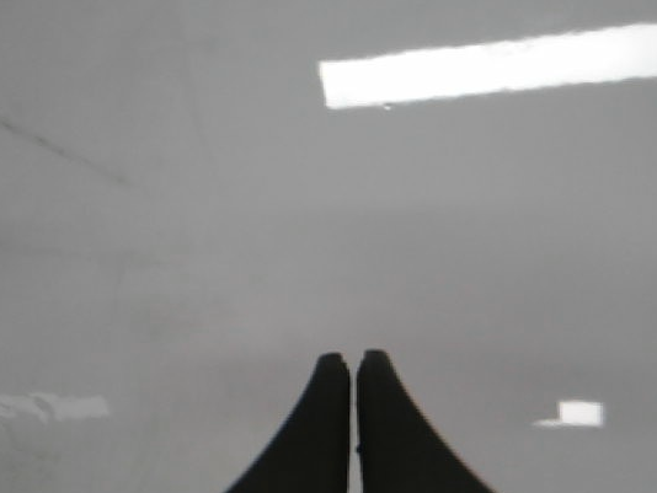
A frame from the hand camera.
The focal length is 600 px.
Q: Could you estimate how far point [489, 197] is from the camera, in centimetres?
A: 26.8 centimetres
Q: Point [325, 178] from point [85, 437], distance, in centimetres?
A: 16.3 centimetres
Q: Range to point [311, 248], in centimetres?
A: 28.0 centimetres
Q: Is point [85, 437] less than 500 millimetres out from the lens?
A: yes
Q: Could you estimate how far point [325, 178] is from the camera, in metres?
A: 0.284 metres
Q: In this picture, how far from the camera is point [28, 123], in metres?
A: 0.319 metres
